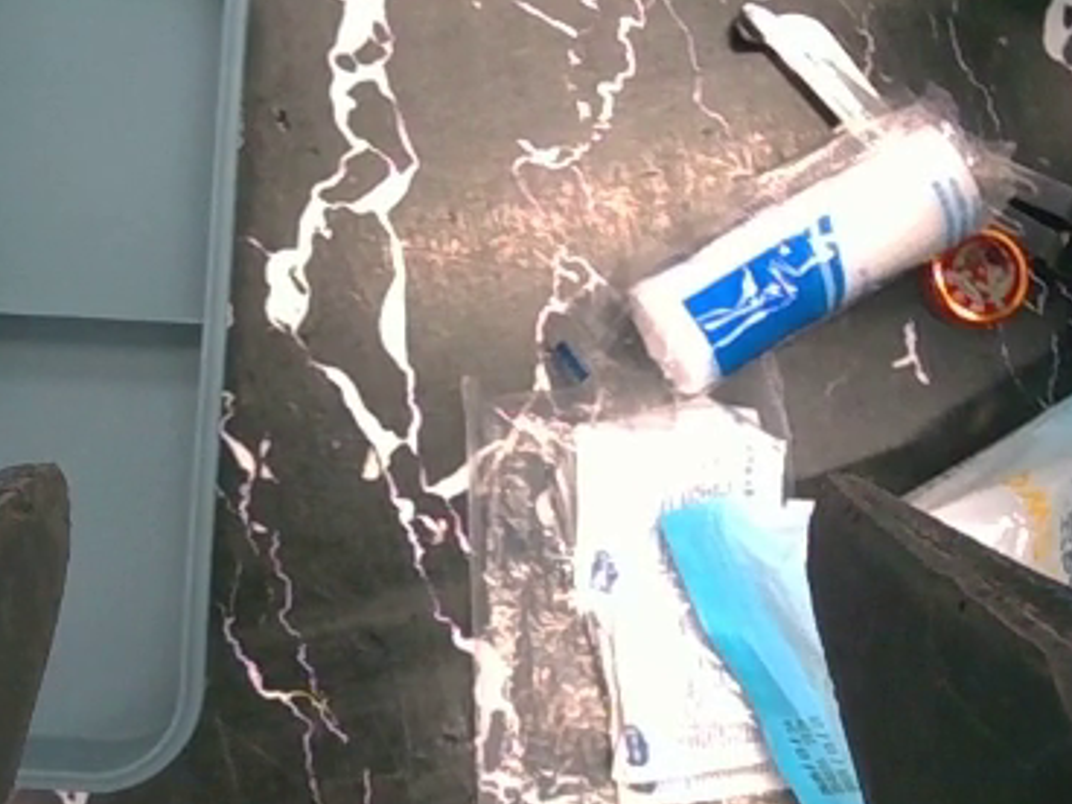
In a 1x2 grid whose cells are indexed by decreasing x, which cell contains the bandage roll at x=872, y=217, column 0 or column 1?
a. column 0
b. column 1

a

If you rotated this photo by 180 degrees, would the bandage roll be the lower of the two, compared with the blue pouch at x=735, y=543?
a. yes
b. no

a

Would a line sliding down from the top of the photo reach the blue pouch before the bandage roll?
a. yes
b. no

b

